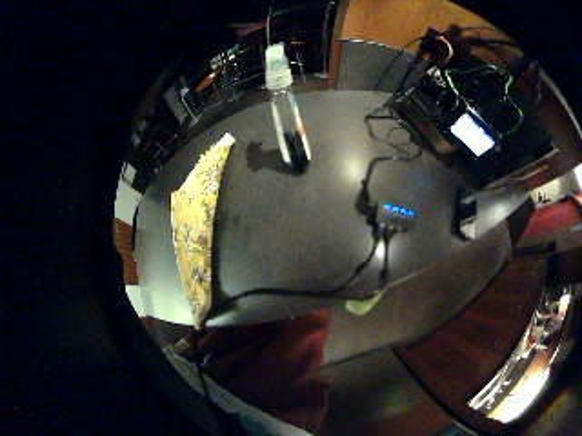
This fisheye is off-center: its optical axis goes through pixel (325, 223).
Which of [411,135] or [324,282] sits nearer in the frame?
[324,282]

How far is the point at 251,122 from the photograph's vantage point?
1.099 ft

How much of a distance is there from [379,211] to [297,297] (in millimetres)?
220

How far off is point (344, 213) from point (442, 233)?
0.803 feet

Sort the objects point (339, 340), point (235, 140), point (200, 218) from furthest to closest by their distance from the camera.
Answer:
point (339, 340)
point (235, 140)
point (200, 218)

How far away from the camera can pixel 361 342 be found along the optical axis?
85.2 centimetres

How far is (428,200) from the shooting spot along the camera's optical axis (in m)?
0.280

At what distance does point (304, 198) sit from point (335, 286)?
0.181 metres

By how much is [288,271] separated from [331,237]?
4.18 inches

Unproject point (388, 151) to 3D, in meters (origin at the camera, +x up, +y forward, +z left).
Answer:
(0.184, 0.310, -0.161)

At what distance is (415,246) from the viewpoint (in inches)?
10.09

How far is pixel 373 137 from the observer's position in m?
0.318

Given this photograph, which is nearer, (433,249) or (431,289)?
(433,249)

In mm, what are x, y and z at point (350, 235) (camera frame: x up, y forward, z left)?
(-24, 262, -47)

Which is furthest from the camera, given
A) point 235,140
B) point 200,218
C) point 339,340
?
point 339,340

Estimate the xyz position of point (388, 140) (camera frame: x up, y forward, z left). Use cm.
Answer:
(22.5, 31.8, -17.0)

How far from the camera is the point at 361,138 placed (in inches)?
12.45

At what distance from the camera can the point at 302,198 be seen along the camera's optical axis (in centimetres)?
27.8

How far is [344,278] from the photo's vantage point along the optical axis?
0.244 meters

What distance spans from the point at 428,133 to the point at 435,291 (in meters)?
1.230

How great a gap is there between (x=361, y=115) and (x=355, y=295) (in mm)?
481

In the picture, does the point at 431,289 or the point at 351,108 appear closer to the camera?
the point at 351,108

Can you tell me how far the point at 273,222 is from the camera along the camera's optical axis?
268 mm
